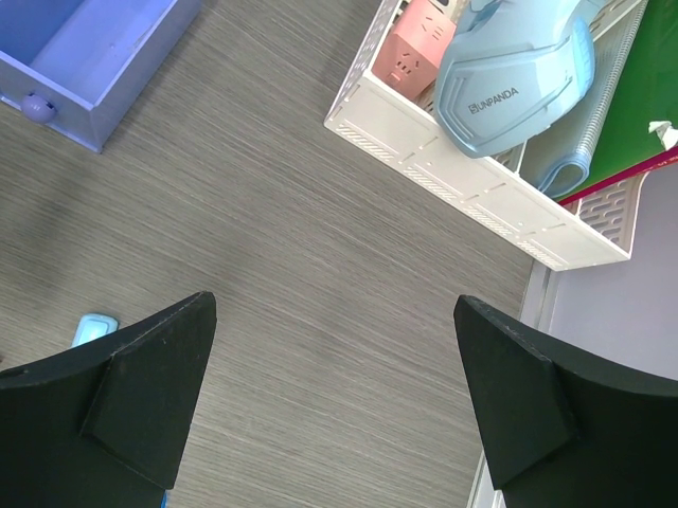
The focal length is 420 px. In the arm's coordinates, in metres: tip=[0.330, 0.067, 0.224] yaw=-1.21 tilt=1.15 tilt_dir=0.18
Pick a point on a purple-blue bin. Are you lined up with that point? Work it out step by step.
Purple-blue bin: pixel (78, 58)
Going straight down, the gripper lands at: (237, 330)
Error right in the picture ≈ -0.140 m
Error up in the picture ≈ 0.202 m
Picture right, in the arm's axes = (cos(yaw), sin(yaw)) = (cos(-1.21), sin(-1.21)) = (0.353, -0.936)
Picture up, in the arm's axes = (-sin(yaw), cos(yaw)) = (0.936, 0.353)
Move = error right × picture right + error up × picture up = -0.140 × (0.353, -0.936) + 0.202 × (0.936, 0.353) = (0.140, 0.202) m
Goal = tip + move = (0.330, 0.067) + (0.140, 0.202) = (0.470, 0.269) m
Length of the move = √(0.140² + 0.202²) = 0.246 m
Lined up (within 0.02 m)? 0.246 ≥ 0.02, so no
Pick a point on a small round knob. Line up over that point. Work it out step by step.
Small round knob: pixel (36, 108)
Going straight down, the gripper lands at: (237, 330)
Error right in the picture ≈ -0.148 m
Error up in the picture ≈ 0.135 m
Picture right, in the arm's axes = (cos(yaw), sin(yaw)) = (cos(-1.21), sin(-1.21)) = (0.353, -0.936)
Picture up, in the arm's axes = (-sin(yaw), cos(yaw)) = (0.936, 0.353)
Move = error right × picture right + error up × picture up = -0.148 × (0.353, -0.936) + 0.135 × (0.936, 0.353) = (0.074, 0.186) m
Goal = tip + move = (0.330, 0.067) + (0.074, 0.186) = (0.404, 0.253) m
Length of the move = √(0.074² + 0.186²) = 0.200 m
Already lined up (within 0.02 m)? 0.200 ≥ 0.02, so no
